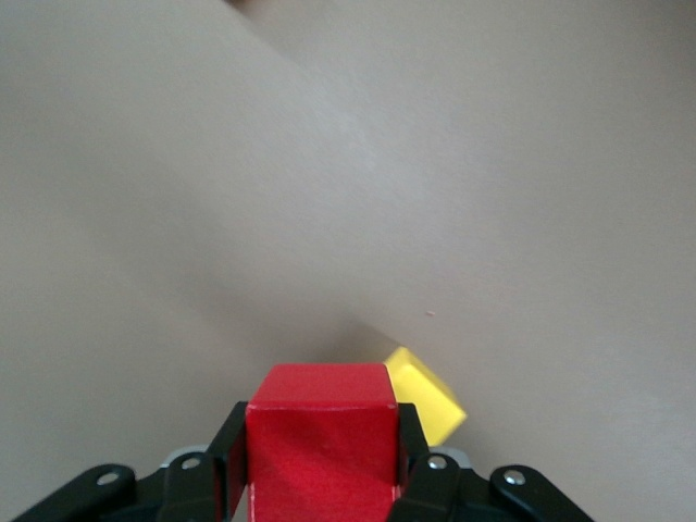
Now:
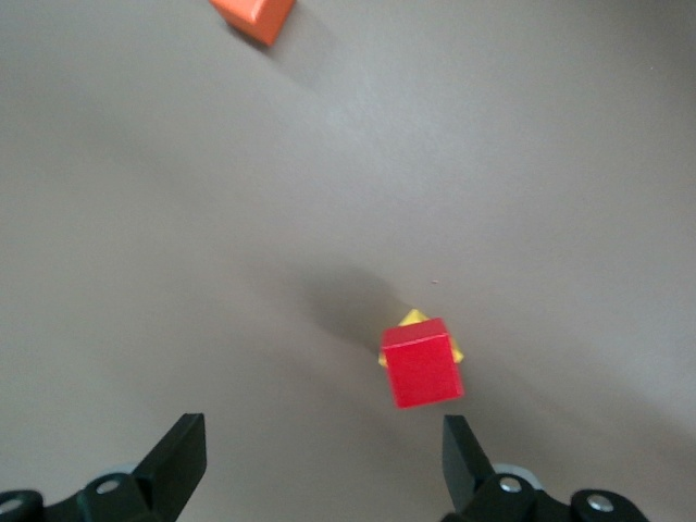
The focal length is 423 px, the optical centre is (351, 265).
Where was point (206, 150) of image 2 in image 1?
[150, 122]
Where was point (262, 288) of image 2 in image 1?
[208, 305]
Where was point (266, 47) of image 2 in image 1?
[244, 3]
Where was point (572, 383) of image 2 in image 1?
[592, 453]
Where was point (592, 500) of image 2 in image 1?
on the gripper
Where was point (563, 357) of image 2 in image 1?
[584, 419]
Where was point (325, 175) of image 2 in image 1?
[302, 167]
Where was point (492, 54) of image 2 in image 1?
[519, 38]
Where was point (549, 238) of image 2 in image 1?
[575, 269]
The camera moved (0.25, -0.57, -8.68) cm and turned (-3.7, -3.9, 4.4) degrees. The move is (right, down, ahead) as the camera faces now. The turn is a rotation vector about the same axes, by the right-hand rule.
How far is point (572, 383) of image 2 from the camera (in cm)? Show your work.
In image 1: (592, 453)
Lens distortion: small
With the camera's turn undone = (592, 453) rotated by (3.7, 3.9, -4.4) degrees = (638, 408)
Shift in x = 638 - 572 = 66 px
Pixels from centre = 638 - 351 = 287 px
Depth = (focal length * move right - pixels from centre * move ahead) / shift = (423 * 0.25 - 287 * (-8.68)) / 66 = (105.75 - (-2491.16)) / 66 = 2596.91 / 66 = 39.3 cm
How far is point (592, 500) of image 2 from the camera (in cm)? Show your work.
In image 1: it moves with the camera, so can't triangulate
Estimated depth ≈ 9.7 cm
